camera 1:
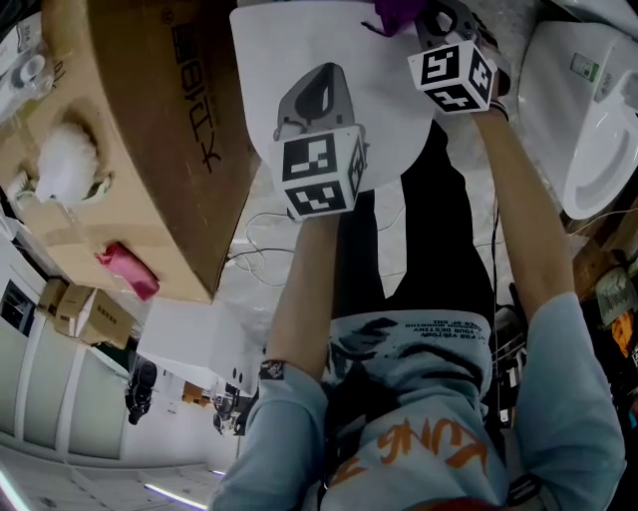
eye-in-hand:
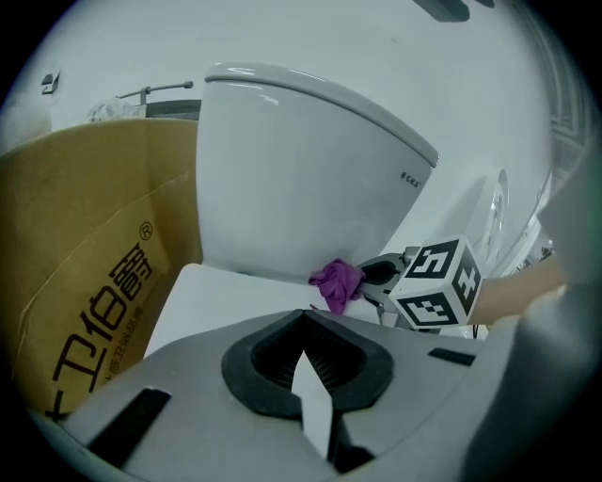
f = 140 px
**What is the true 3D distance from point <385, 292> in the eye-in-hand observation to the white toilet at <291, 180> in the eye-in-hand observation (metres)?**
0.205 metres or so.

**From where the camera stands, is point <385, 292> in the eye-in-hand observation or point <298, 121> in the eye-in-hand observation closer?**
The nearer one is point <298, 121> in the eye-in-hand observation.

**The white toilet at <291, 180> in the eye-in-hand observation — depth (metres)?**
About 0.178 metres.

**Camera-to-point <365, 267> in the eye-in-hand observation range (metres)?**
Around 0.249 metres.

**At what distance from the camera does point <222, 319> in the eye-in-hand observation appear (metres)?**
About 0.167 metres from the camera.

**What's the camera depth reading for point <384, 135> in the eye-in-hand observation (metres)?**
Looks like 0.143 metres.

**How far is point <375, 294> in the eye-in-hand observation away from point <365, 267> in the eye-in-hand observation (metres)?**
Roughly 0.066 metres.

